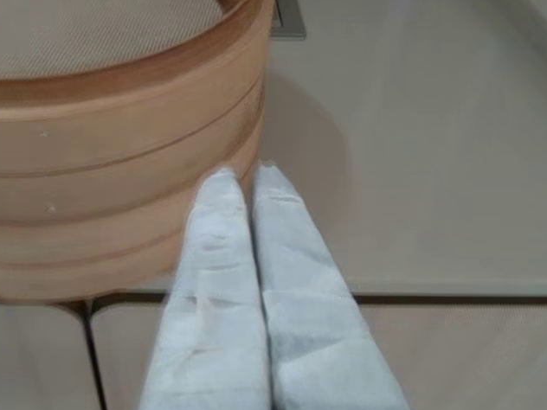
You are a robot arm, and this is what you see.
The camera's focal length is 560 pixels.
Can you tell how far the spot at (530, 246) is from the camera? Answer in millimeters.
approx. 397 mm
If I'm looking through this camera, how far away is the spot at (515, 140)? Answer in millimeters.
approx. 470 mm
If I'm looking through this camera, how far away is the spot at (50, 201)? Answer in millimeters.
approx. 266 mm
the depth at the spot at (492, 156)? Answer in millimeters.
approx. 455 mm
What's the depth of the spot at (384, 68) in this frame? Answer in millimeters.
approx. 521 mm
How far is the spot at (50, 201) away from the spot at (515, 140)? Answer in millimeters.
approx. 366 mm
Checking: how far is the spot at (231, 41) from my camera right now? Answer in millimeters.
approx. 275 mm
